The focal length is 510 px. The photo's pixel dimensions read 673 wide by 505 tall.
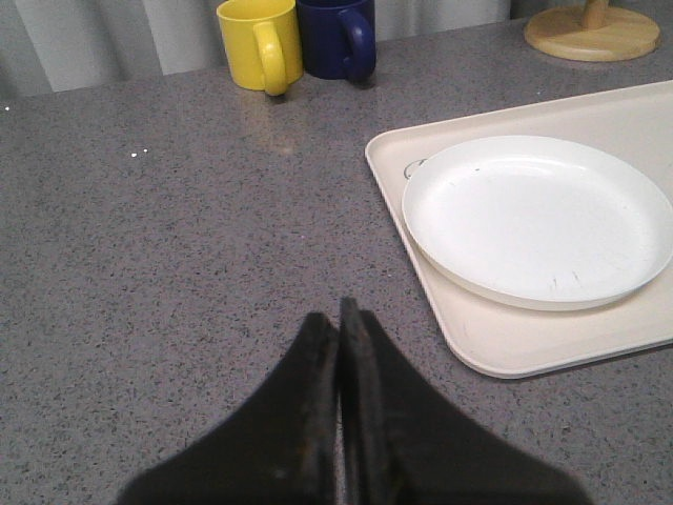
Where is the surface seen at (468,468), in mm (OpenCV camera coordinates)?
(15, 28, 61)

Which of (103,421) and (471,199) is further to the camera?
(471,199)

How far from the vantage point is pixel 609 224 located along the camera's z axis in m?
0.378

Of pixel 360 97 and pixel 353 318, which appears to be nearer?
pixel 353 318

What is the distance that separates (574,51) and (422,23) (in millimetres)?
198

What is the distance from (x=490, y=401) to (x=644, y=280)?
0.425 feet

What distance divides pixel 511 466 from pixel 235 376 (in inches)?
10.66

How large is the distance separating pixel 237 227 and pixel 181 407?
15.7cm

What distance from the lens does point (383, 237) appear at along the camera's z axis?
0.395 metres

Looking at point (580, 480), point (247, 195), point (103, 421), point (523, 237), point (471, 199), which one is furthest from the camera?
point (247, 195)

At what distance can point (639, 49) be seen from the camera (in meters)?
0.582

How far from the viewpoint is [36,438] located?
0.293m

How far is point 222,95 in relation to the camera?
1.962ft

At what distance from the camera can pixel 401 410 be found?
0.248 feet

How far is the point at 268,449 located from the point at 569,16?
728 millimetres

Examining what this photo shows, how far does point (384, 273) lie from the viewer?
36.6cm

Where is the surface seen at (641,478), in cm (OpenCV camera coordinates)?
(14.7, 12.0, 25.1)

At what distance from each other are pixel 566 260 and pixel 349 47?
34.1cm

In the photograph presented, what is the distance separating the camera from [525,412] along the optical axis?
0.920 ft

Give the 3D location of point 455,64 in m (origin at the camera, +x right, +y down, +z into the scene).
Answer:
(0.140, -0.194, 0.612)

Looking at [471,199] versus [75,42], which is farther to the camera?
[75,42]

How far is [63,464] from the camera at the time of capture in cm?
28.0

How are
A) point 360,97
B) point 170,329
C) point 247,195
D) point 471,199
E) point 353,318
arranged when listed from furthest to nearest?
point 360,97, point 247,195, point 471,199, point 170,329, point 353,318
